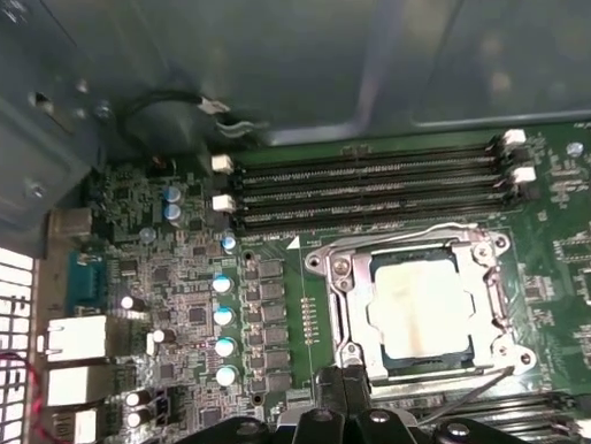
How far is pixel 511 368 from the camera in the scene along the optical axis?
8.27 inches

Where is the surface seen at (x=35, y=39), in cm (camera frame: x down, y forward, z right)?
(-5.9, 14.8, -8.4)

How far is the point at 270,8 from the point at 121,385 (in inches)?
6.95

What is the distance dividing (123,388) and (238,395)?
2.10 inches

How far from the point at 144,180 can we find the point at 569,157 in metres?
0.229

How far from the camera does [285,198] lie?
235 millimetres

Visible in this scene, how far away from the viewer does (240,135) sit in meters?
0.230

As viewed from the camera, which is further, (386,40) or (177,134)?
(177,134)

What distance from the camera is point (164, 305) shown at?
0.737 feet

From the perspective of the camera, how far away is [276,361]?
0.209 meters

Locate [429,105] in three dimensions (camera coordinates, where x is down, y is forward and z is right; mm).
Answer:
(-57, 219, 66)

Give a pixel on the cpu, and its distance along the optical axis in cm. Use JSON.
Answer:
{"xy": [422, 309], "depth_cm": 21.2}

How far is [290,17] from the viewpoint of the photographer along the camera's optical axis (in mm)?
155

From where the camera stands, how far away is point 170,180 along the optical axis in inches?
9.53

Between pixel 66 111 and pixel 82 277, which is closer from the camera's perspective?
pixel 66 111

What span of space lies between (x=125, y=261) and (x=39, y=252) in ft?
0.135

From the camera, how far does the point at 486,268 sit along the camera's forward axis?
0.220 meters

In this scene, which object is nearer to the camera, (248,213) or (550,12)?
(550,12)
